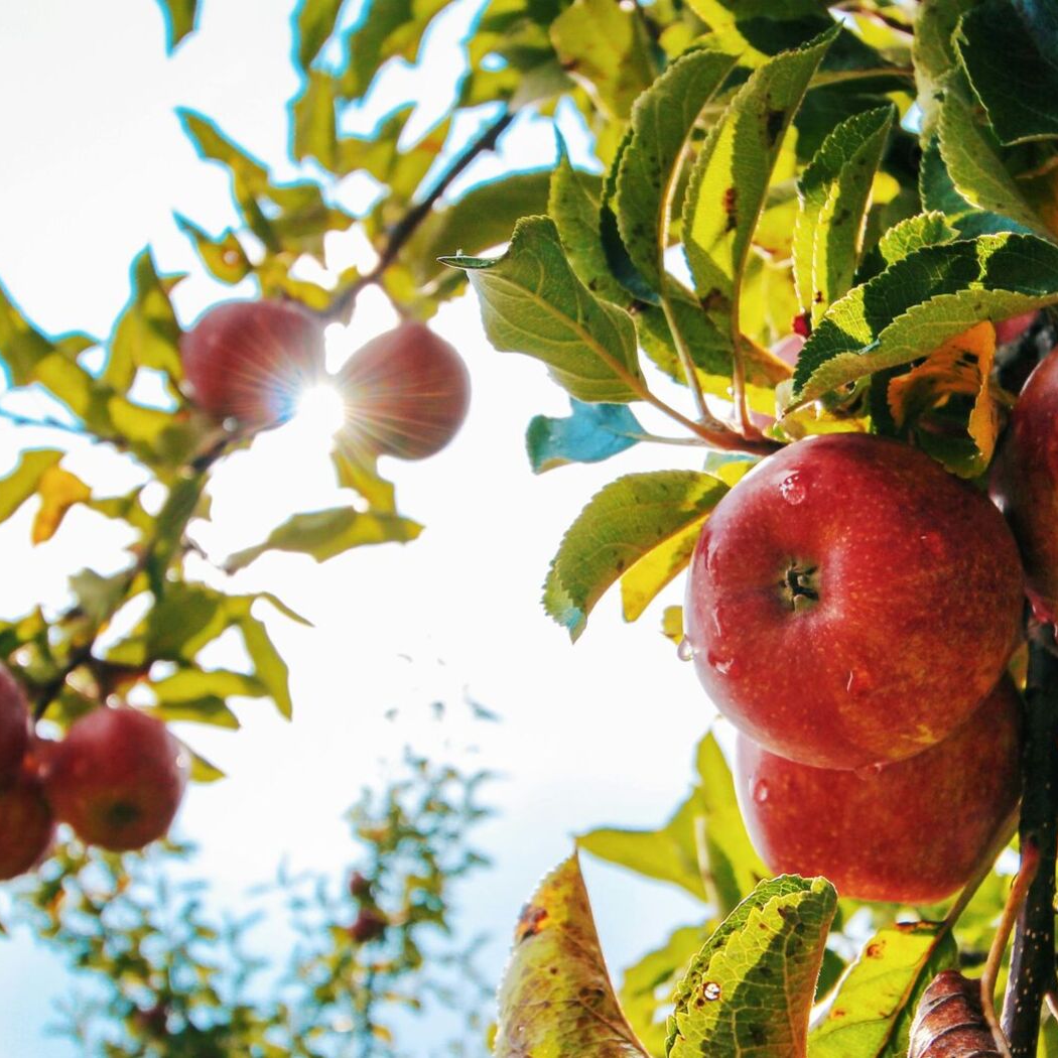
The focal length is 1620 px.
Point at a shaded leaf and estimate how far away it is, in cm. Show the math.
Position in the image: (328, 534)
Opposite edges: (222, 564), (422, 525)
Apparent size = sqrt((422 - 222)^2 + (564 - 525)^2) = 204 px
Actual size: about 9.7 cm
Distance from the camera = focal length * actual size / apparent size = 1620 * 9.7 / 204 = 77.0 cm
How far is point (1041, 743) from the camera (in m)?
0.343
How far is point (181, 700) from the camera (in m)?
0.842
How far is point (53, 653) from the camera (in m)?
0.826
